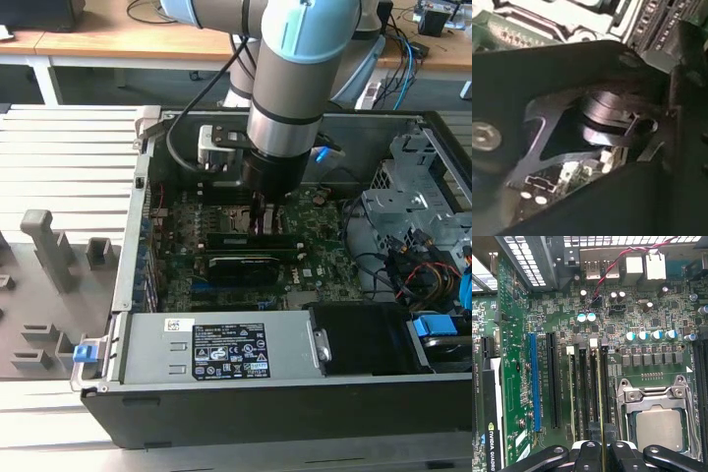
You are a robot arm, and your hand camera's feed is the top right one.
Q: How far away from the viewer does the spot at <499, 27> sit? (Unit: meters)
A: 0.194 meters
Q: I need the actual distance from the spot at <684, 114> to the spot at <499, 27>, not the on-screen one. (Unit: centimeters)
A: 11.9 centimeters
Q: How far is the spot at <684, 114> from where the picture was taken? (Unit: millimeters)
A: 99 millimeters
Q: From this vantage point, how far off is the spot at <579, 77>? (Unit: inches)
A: 4.0 inches
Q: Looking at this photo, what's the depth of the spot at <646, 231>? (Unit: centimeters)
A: 7.5 centimeters
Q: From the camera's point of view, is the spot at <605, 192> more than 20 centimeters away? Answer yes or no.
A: no
